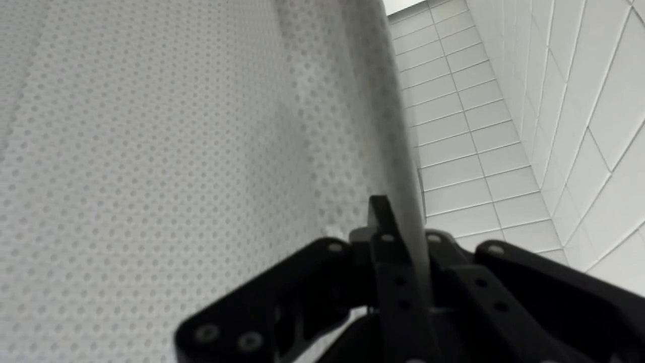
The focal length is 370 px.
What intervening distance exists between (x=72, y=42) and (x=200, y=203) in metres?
0.160

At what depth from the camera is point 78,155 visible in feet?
0.799

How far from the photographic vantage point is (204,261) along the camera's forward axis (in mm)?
237

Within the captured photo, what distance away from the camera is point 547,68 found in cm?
60.9

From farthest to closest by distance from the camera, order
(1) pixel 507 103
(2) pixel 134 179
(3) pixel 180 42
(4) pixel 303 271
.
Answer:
(1) pixel 507 103 > (3) pixel 180 42 > (2) pixel 134 179 > (4) pixel 303 271

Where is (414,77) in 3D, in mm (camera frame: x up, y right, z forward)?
(353, 310, 1250)

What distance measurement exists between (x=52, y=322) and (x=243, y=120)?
168 mm

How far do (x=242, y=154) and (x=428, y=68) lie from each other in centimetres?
112.1

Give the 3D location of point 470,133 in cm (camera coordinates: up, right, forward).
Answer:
(14.1, 43.3, 108.9)

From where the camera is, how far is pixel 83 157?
0.800 ft

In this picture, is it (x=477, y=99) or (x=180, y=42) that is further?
(x=477, y=99)

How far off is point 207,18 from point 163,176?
142mm

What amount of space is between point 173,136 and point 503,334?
9.75 inches

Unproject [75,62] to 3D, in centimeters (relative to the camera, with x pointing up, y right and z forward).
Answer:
(8.7, -18.1, 27.0)

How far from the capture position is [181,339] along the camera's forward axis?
80 mm

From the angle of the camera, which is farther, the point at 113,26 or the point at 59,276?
the point at 113,26

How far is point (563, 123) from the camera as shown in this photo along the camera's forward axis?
612 mm

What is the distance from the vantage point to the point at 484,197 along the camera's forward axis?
39.47 inches

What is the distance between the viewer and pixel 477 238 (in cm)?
96.6

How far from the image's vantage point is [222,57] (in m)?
0.294

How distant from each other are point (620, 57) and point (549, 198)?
592mm

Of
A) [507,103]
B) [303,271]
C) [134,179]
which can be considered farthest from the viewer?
[507,103]

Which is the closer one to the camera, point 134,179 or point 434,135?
point 134,179
